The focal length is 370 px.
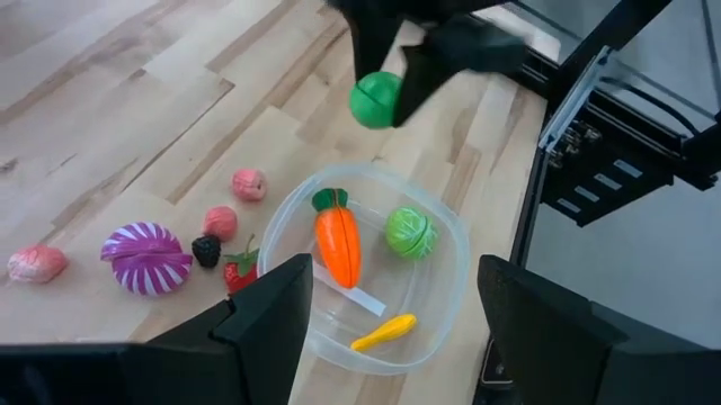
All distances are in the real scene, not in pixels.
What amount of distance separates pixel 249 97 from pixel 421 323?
0.303 metres

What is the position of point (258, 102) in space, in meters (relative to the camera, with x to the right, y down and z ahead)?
(-0.118, -0.115, 0.407)

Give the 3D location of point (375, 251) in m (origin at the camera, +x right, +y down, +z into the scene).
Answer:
(0.012, 0.045, 0.363)

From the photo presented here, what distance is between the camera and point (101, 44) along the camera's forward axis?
0.385m

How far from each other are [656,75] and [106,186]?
316.6 centimetres

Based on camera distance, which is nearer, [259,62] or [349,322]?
[349,322]

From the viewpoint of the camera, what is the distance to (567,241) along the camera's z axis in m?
1.582

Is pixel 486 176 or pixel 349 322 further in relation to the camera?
pixel 486 176

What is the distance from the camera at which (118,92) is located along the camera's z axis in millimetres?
365

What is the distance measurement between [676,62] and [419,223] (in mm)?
3316

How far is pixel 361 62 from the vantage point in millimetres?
309

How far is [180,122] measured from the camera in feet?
1.212

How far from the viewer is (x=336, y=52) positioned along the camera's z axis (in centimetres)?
48.1

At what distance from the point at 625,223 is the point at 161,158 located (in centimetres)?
202.0

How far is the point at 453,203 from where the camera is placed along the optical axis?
1.371ft

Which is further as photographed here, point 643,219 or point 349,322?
point 643,219

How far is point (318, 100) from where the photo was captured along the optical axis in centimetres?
43.4

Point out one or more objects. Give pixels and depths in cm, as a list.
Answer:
- orange carrot (337,244): 31.2 cm
- light green ball (410,232): 33.2 cm
- dark berry (207,249): 30.1 cm
